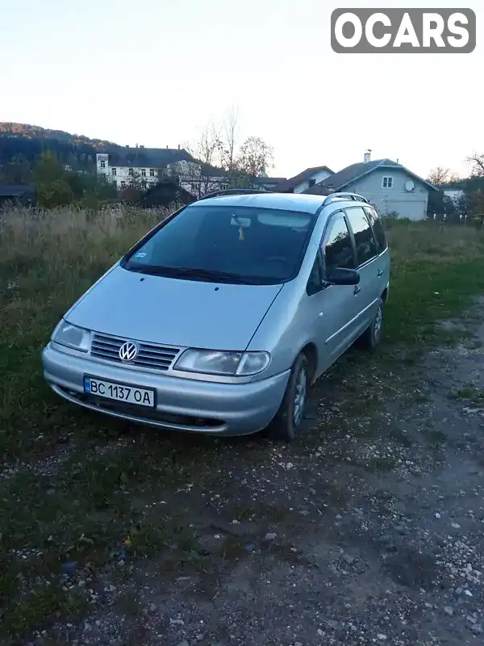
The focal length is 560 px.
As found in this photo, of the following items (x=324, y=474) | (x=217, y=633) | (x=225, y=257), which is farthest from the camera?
(x=225, y=257)

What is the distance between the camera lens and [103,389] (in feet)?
11.9

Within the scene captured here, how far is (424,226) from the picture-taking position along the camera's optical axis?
27.1 meters

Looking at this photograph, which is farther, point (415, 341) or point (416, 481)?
point (415, 341)

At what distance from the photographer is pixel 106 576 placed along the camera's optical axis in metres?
2.66

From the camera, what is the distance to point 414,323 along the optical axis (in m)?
8.13

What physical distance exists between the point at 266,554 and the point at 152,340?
1.46m

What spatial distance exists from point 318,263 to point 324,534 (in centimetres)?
214

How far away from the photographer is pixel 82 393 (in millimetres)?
3754

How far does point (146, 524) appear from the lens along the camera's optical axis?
305 cm

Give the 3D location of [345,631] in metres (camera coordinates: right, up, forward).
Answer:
(0.45, -1.33, 2.44)

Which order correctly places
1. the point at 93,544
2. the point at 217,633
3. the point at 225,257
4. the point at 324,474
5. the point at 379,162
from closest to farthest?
the point at 217,633
the point at 93,544
the point at 324,474
the point at 225,257
the point at 379,162

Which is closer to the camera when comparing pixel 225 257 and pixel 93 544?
pixel 93 544

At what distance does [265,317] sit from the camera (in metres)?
3.77

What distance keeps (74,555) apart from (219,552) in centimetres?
71

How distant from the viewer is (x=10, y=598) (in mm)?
2463

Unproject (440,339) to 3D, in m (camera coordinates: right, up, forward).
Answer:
(2.58, -0.22, 7.35)

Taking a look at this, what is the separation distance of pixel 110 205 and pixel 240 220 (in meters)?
9.08

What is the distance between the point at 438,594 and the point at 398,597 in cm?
20

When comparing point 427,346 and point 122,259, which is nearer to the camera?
point 122,259

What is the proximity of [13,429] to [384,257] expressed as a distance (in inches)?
186

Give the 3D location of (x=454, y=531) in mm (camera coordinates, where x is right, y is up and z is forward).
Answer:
(1224, -1201, 3246)

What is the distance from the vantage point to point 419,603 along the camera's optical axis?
8.62ft
